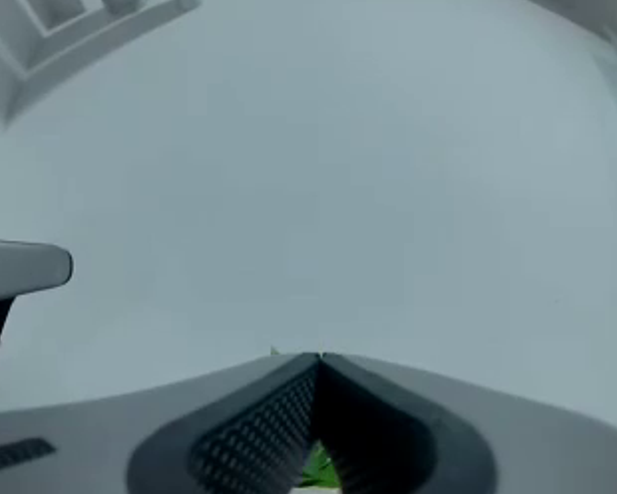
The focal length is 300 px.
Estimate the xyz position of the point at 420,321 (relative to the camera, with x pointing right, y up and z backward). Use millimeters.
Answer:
(242, -166, -624)

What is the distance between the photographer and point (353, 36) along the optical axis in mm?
740

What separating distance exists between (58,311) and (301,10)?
1.008 m

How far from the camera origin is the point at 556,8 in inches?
47.48

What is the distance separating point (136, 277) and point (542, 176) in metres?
1.104

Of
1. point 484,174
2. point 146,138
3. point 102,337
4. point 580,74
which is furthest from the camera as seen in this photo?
point 580,74

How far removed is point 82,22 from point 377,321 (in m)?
1.164

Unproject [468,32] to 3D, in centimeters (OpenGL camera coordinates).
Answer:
(57.3, 75.1, -82.2)

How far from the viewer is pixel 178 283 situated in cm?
57.7

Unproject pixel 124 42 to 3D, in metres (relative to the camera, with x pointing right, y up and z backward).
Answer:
(-0.519, 0.549, -0.641)

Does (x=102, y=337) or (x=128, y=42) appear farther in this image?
(x=128, y=42)

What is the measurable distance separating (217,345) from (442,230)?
0.553 m

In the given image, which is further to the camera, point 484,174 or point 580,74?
point 580,74

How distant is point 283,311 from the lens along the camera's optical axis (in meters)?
0.595

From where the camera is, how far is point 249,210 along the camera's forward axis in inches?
24.38

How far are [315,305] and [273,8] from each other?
83.8 cm

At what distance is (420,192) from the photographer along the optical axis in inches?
26.70

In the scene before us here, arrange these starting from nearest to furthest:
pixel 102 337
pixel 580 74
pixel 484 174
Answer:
pixel 102 337, pixel 484 174, pixel 580 74

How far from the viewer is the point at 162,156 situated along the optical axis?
2.005 feet

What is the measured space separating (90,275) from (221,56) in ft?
2.014

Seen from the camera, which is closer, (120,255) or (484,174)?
(120,255)

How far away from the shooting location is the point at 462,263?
2.165 ft

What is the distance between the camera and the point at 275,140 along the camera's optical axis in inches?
25.67
